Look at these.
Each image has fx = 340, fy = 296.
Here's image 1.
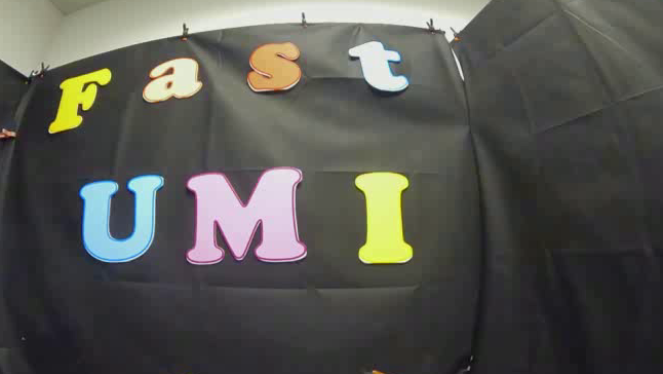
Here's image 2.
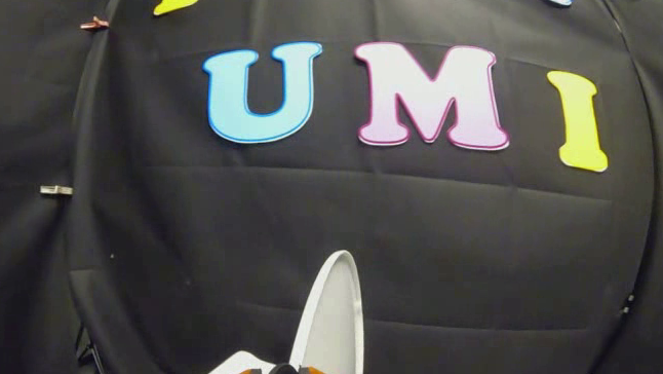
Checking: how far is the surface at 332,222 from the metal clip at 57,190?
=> About 86.2 cm.
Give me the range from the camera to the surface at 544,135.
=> About 69.3 cm.
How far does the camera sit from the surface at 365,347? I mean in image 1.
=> About 81.9 cm.
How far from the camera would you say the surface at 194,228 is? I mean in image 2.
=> About 80.4 cm.
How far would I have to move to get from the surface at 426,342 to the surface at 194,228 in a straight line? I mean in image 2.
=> About 66.4 cm.
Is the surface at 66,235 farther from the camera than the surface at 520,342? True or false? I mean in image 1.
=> True.
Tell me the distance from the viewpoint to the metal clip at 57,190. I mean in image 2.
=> About 80.1 cm.
